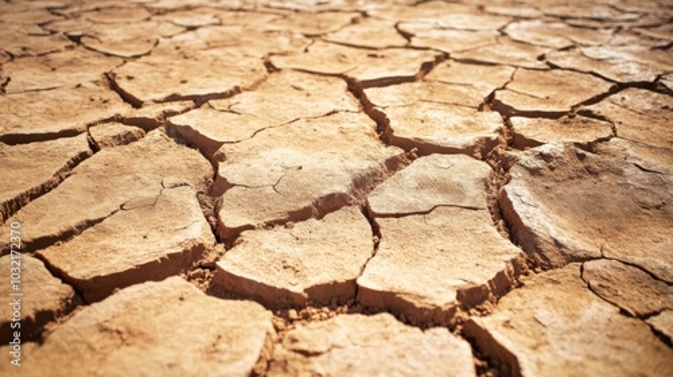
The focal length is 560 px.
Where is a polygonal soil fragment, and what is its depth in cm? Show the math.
Location: (300, 171)
Opposite edges: (216, 193), (400, 150)
Size in pixels = √((400 - 216)² + (193 - 150)²) = 189 px
Real size ≈ 19.0 cm
Depth = focal length · real size / size in pixels = 560 · 19.0 / 189 = 56.3 cm
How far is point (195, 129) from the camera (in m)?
0.626
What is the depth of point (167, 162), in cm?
58.3
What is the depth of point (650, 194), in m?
0.536
